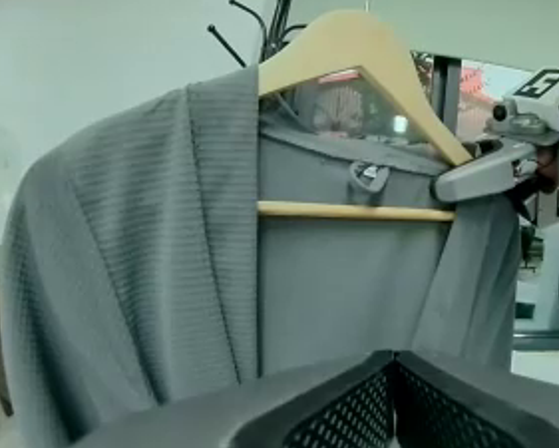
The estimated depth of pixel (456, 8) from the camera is 96.0 cm.
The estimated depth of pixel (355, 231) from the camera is 24.9 cm.
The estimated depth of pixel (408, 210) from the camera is 24.4 cm.
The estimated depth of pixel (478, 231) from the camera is 24.3 cm.
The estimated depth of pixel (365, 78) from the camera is 21.3 cm.
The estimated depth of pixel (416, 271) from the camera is 25.4 cm.
